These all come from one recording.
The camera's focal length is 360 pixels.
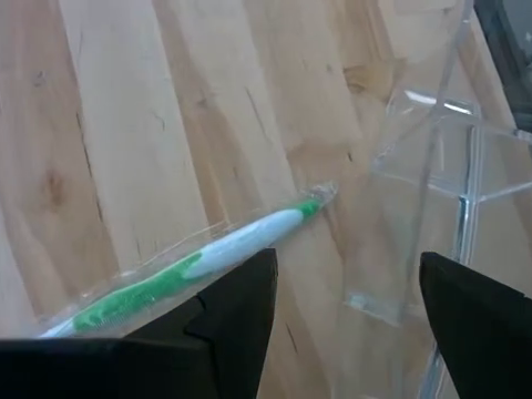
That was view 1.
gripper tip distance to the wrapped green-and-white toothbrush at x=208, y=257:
8.4 centimeters
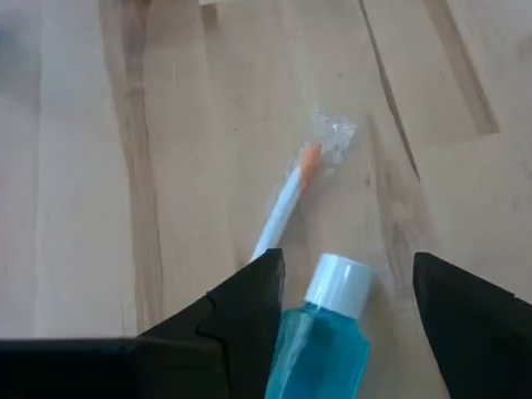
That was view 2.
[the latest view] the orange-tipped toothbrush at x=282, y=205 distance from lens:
15.3 centimeters
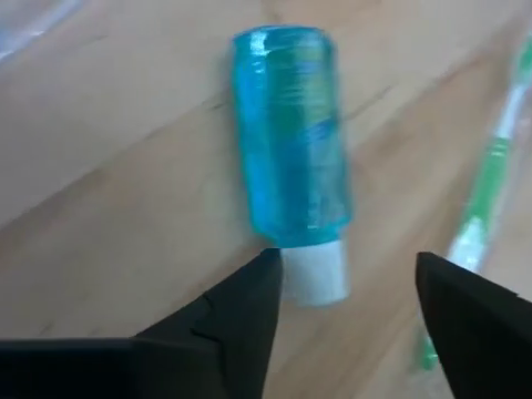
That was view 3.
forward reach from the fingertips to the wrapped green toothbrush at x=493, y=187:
7.1 centimeters
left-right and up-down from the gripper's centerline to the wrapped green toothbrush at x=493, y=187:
right by 7.6 centimeters, up by 0.3 centimeters
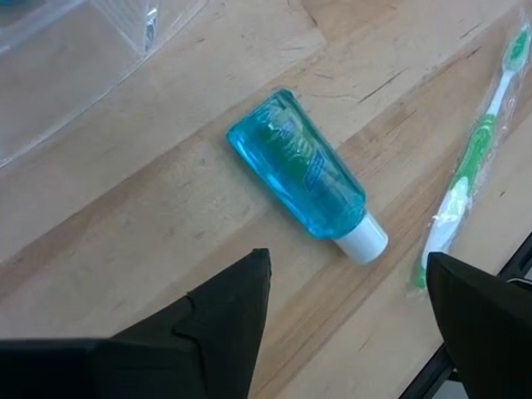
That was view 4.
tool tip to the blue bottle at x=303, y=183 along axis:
5.7 centimeters
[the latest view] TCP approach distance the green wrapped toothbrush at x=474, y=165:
11.7 centimeters
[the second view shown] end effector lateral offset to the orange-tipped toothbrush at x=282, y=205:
left by 2.5 centimeters
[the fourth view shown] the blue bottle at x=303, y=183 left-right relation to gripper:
left
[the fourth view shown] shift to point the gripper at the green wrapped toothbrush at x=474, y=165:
right by 8.6 centimeters, up by 0.2 centimeters
